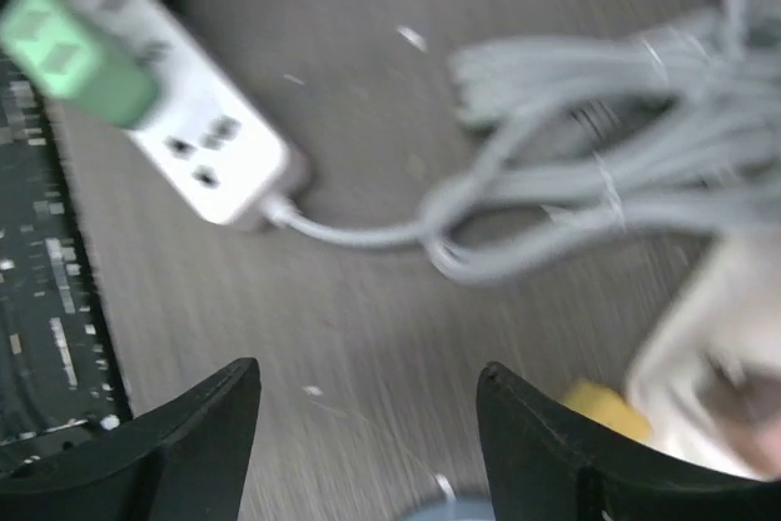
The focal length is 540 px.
Prompt: If the green plug at (70, 56) is the target, which direction of camera turn would worsen the aim, left or right?
Response: right

Prompt: If a text caption were centered exactly between the yellow plug at (590, 397) and the green plug at (70, 56), on which side of the caption would the green plug at (70, 56) be: left or right?
Response: left

Prompt: To guard the white power strip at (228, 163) against a sideways collision with the yellow plug at (590, 397), on which side of the white power strip should a bumper go, left or right?
Response: right

Prompt: Suppose the white power strip gets flicked horizontally so it crosses the whole picture before leaving. Does it go left or right?
Response: right

